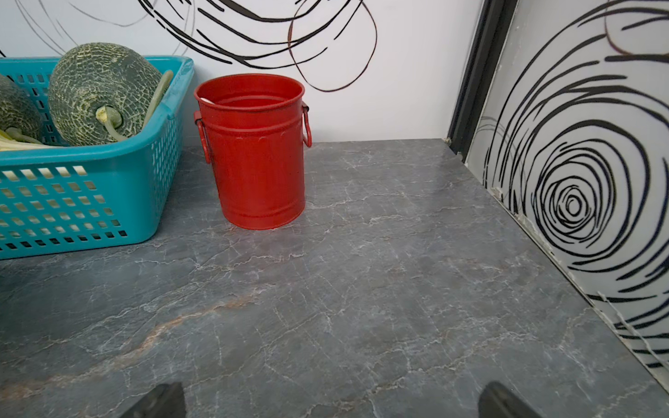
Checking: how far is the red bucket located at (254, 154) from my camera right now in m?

0.266 meters

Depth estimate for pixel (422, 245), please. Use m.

0.303 meters

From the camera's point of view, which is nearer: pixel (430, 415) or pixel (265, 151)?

Pixel (430, 415)

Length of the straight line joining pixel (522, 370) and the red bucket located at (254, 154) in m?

0.254 meters

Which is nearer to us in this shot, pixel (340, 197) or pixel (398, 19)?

Pixel (340, 197)

